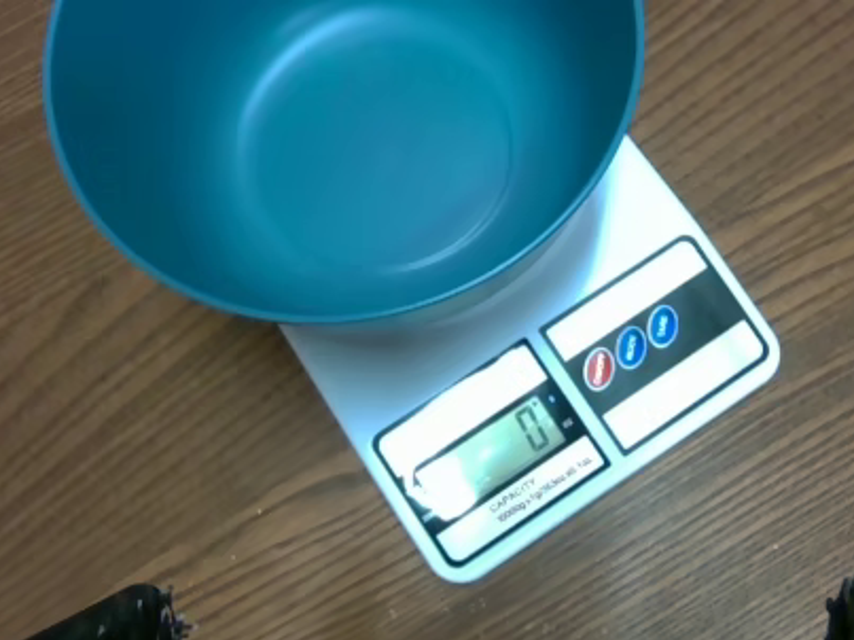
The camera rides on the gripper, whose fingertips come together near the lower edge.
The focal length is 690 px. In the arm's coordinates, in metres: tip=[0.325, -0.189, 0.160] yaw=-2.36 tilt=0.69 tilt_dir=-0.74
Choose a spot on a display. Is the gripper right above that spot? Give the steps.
Display: at (463, 475)
Spot straight below the gripper: (525, 579)
Gap right in the image ≈ -0.022 m
Gap up in the image ≈ 0.036 m
Image right, in the arm's axes = (cos(yaw), sin(yaw)) = (cos(-2.36), sin(-2.36)) = (-0.710, -0.704)
Image up, in the arm's axes = (-sin(yaw), cos(yaw)) = (0.704, -0.710)
Move = gap right × image right + gap up × image up = -0.022 × (-0.710, -0.704) + 0.036 × (0.704, -0.710) = (0.041, -0.010) m
New position = tip + move = (0.325, -0.189) + (0.041, -0.010) = (0.366, -0.199) m
Distance to move = √(0.041² + (-0.010)²) = 0.042 m
Lined up (within 0.02 m)? 0.042 ≥ 0.02, so no
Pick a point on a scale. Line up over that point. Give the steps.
Scale: at (511, 403)
Spot straight below the gripper: (525, 579)
Gap right in the image ≈ -0.005 m
Gap up in the image ≈ 0.061 m
Image right, in the arm's axes = (cos(yaw), sin(yaw)) = (cos(-2.36), sin(-2.36)) = (-0.710, -0.704)
Image up, in the arm's axes = (-sin(yaw), cos(yaw)) = (0.704, -0.710)
Move = gap right × image right + gap up × image up = -0.005 × (-0.710, -0.704) + 0.061 × (0.704, -0.710) = (0.046, -0.040) m
New position = tip + move = (0.325, -0.189) + (0.046, -0.040) = (0.371, -0.229) m
Distance to move = √(0.046² + (-0.040)²) = 0.061 m
Lined up before the move (within 0.02 m)? 0.061 ≥ 0.02, so no
